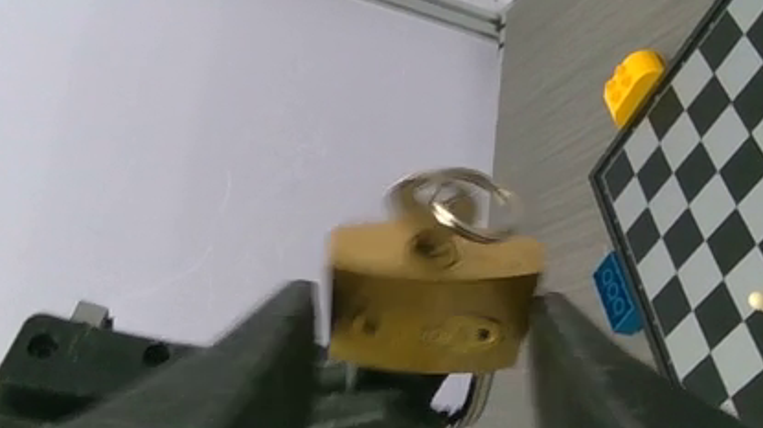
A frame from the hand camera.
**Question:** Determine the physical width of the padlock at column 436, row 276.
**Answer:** around 3.7 cm

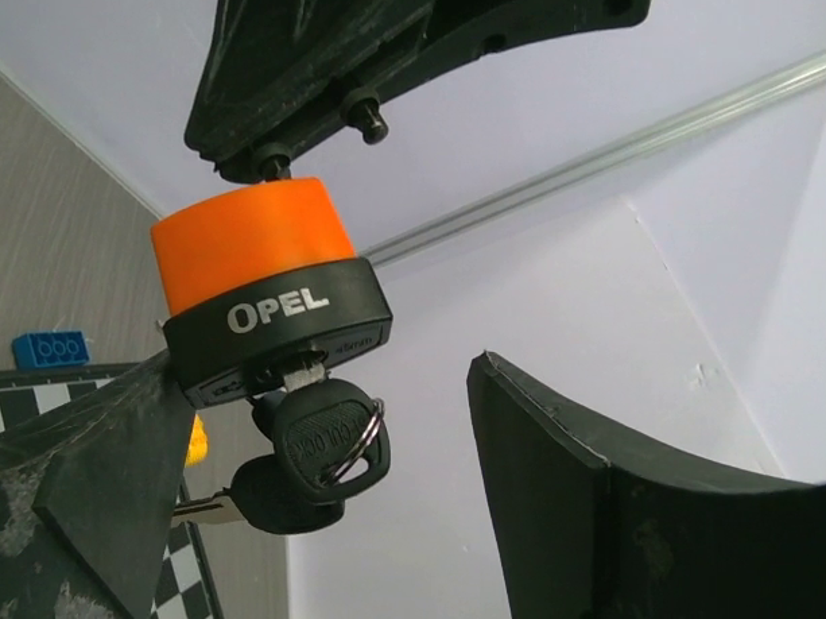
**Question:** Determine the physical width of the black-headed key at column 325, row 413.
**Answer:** around 2.2 cm

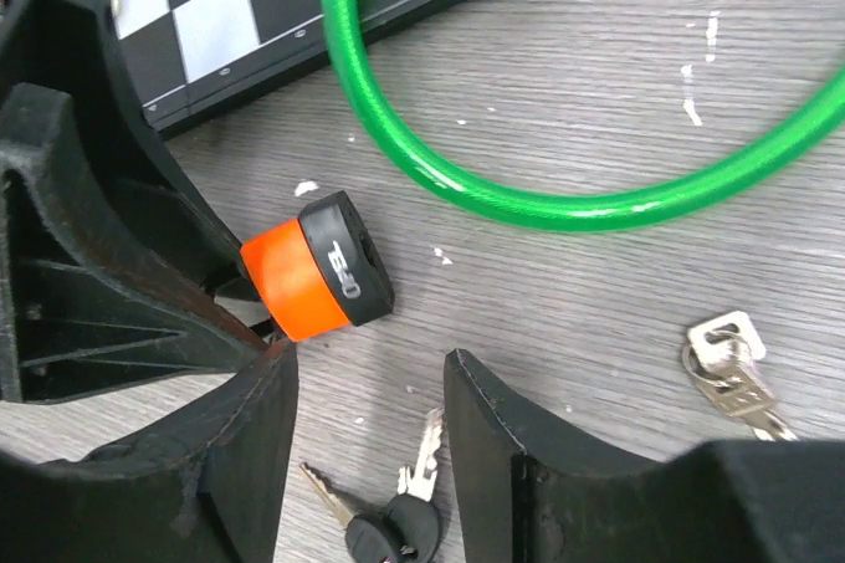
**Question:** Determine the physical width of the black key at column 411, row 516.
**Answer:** around 2.2 cm

